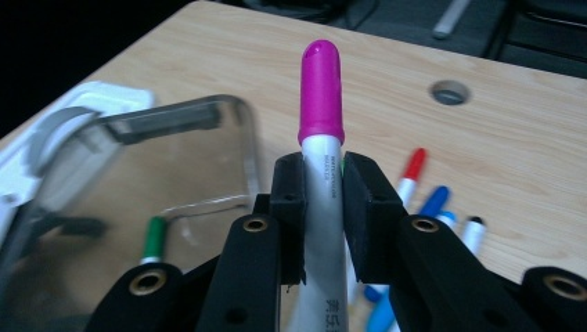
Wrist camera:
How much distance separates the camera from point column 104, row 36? 66.0 centimetres
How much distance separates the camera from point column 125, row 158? 29.5 centimetres
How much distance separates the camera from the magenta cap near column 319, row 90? 11.6 centimetres
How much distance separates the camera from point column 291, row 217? 7.7 centimetres
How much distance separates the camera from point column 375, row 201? 7.5 centimetres
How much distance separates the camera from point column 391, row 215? 7.5 centimetres
